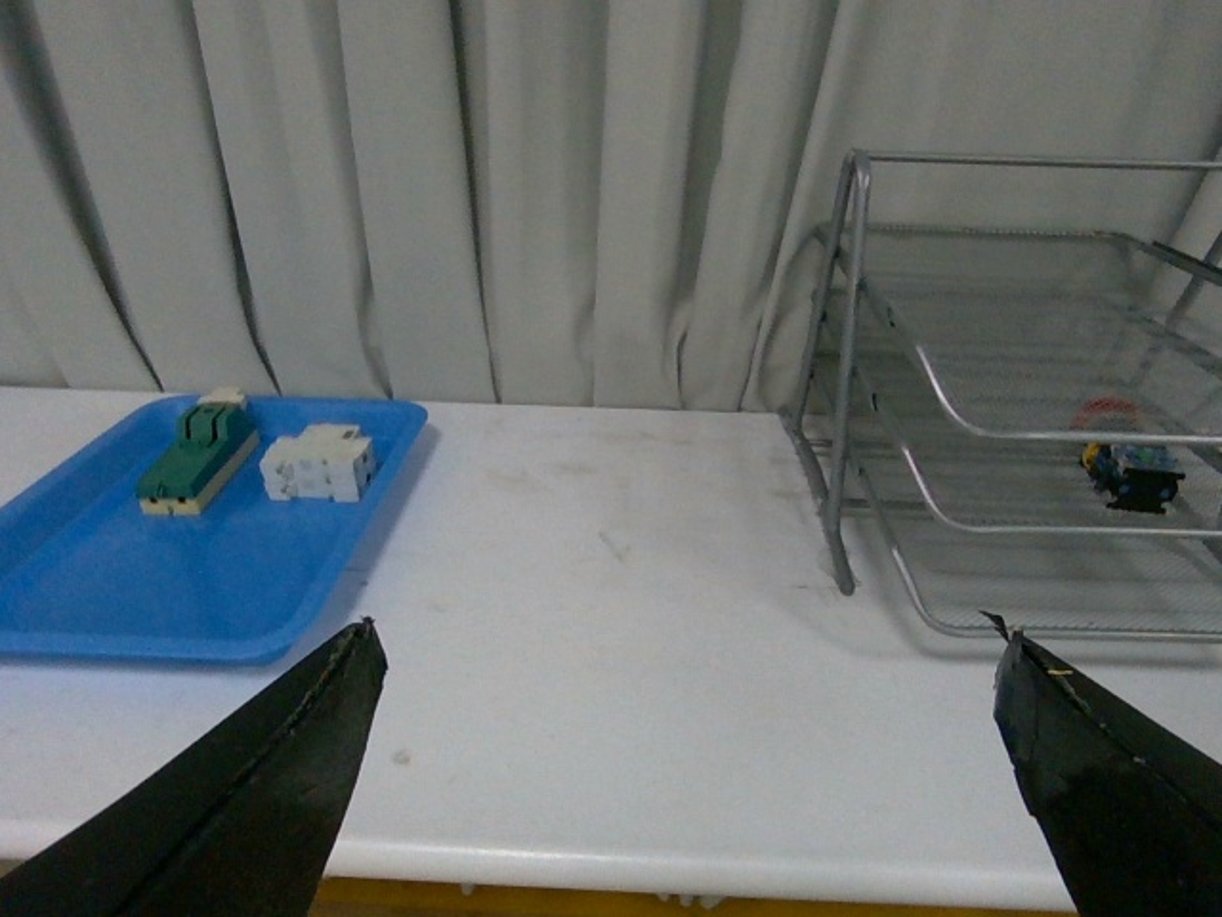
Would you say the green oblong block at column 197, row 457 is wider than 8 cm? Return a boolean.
False
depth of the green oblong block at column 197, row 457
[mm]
Approximately 594 mm
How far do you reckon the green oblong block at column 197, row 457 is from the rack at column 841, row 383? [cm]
Approximately 49.2 cm
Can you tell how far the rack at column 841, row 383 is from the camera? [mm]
Approximately 537 mm
